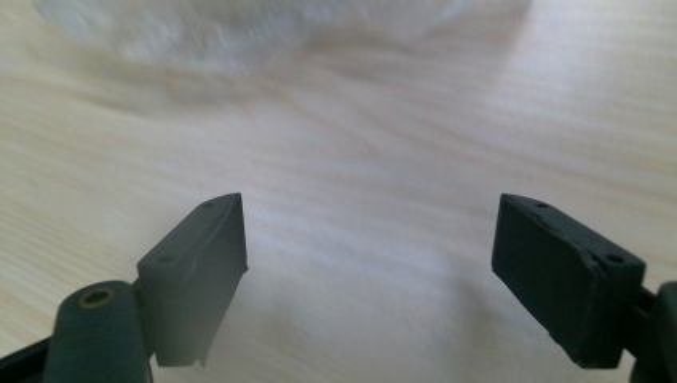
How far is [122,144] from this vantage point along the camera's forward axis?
0.529ft

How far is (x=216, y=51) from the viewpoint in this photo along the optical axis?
17.6cm

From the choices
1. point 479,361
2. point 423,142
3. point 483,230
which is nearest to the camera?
point 479,361

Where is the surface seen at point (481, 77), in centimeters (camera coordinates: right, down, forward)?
(7.1, -5.6, 16.9)

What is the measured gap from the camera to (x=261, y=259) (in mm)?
131

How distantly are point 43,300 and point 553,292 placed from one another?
166mm

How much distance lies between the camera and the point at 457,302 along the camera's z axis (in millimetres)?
120

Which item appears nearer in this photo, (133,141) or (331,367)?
(331,367)

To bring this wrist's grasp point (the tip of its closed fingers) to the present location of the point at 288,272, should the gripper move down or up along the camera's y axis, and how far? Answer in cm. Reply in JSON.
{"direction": "down", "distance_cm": 2.1}

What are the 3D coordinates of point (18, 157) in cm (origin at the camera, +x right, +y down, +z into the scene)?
(-15.0, -1.7, 16.2)

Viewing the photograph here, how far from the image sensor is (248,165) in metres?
0.15

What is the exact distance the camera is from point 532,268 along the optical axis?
3.19 inches

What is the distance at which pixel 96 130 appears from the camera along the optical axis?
16.7 cm

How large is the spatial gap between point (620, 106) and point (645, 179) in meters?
0.04

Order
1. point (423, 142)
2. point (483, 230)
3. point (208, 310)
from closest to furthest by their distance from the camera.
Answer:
point (208, 310), point (483, 230), point (423, 142)

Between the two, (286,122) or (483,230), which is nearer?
(483,230)

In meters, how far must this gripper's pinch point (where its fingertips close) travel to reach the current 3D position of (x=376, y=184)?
0.03

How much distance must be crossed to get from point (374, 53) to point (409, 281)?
0.12 meters

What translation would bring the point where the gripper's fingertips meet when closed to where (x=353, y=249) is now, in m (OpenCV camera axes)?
(-0.003, 0.013, 0.019)

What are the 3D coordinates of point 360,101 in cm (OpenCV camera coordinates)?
(1.1, -4.4, 16.6)

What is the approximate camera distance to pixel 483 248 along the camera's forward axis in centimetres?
12.9

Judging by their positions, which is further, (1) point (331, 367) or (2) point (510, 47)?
(2) point (510, 47)

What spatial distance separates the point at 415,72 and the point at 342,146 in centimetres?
5.7

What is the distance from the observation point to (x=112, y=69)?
7.35 inches

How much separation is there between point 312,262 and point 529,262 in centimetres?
7.3

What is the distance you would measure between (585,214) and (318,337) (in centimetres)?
11.1

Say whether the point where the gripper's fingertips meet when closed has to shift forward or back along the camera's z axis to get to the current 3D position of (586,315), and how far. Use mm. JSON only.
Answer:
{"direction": "back", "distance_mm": 46}
